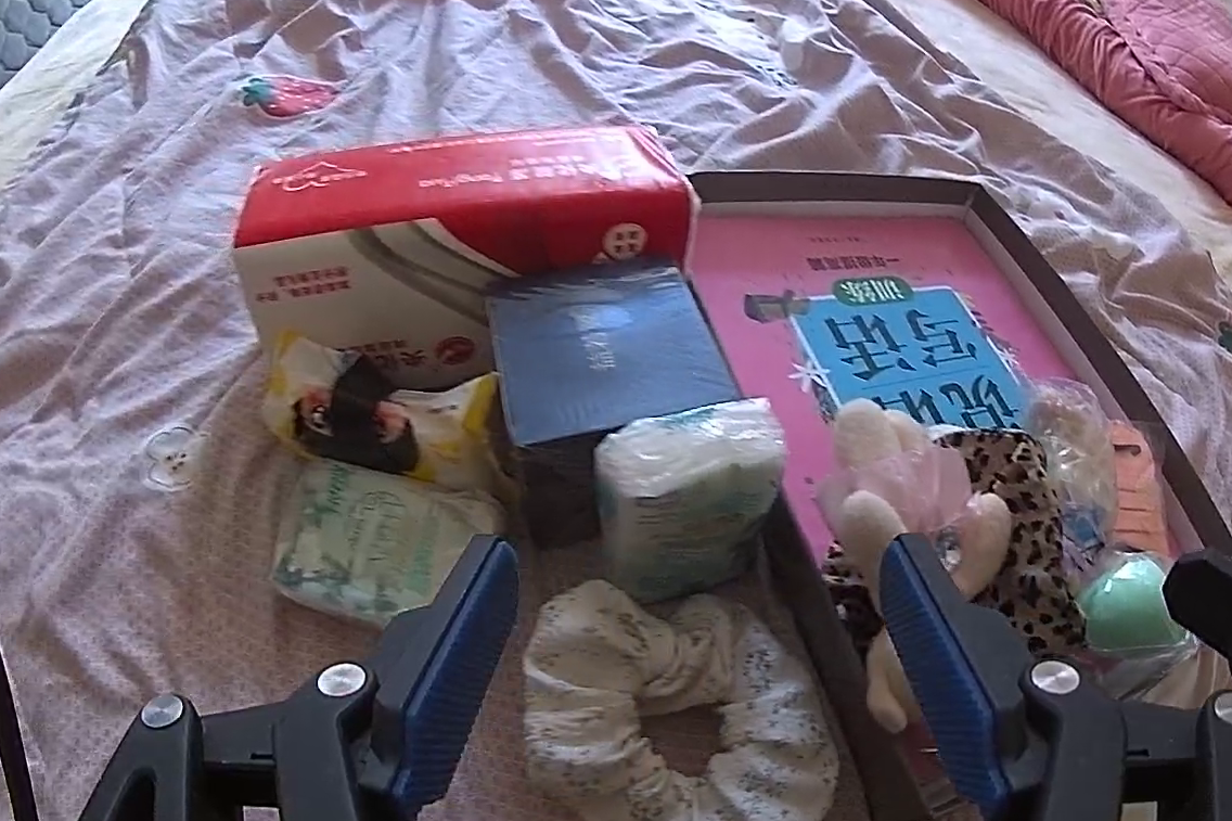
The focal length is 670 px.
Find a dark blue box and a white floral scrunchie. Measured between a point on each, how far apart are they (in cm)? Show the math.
Dark blue box: at (603, 362), depth ≈ 21.5 cm
White floral scrunchie: at (679, 731), depth ≈ 19.9 cm
Gap in the image plane ≈ 12.5 cm
Depth gap = 21.5 − 19.9 = 1.6 cm
Distance = √(gap in the image plane² + depth gap²) = √(12.5² + 1.6²) = 12.6 cm
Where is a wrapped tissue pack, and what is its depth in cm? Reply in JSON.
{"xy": [690, 492], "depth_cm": 18.9}
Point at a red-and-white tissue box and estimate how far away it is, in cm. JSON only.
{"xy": [451, 243], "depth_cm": 22.1}
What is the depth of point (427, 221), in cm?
21.5
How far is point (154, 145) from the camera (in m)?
0.319
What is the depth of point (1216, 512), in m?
0.260
